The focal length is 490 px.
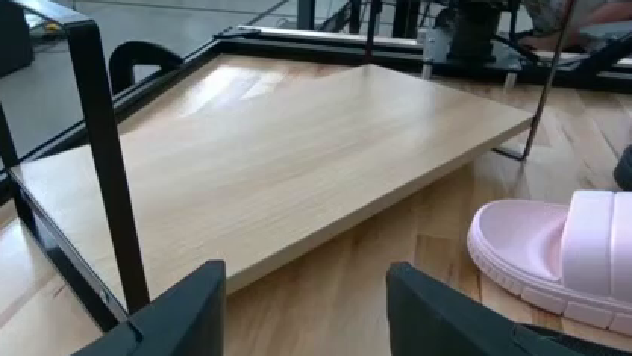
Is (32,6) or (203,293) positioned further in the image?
(32,6)

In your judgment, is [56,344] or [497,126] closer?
[56,344]

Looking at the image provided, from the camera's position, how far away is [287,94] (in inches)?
20.12

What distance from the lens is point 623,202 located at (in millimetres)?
320

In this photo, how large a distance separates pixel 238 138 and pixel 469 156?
0.607ft

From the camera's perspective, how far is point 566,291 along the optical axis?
0.299m

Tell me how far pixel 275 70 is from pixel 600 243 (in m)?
0.515

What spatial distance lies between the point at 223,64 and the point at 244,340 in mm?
533

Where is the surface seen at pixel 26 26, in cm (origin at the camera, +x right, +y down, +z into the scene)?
(-213.8, -112.2, 346.6)

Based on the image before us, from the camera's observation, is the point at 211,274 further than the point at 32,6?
No

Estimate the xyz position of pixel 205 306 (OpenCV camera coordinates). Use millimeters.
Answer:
(-19, 22, 80)

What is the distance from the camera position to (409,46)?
0.797 m

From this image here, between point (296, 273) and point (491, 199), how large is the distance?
195 millimetres

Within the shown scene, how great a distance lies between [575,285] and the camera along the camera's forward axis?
0.970 feet

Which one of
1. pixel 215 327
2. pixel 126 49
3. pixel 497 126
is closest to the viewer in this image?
pixel 215 327

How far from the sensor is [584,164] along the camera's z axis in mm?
498

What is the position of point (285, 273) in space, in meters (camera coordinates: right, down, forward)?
(-0.021, 0.064, 0.324)

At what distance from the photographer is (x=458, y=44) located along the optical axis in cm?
71.7

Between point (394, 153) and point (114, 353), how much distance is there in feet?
1.120

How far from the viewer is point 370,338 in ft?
0.927

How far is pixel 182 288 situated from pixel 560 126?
577mm

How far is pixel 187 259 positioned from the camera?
25.7cm

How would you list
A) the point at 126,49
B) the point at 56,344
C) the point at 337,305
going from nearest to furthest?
the point at 56,344, the point at 337,305, the point at 126,49
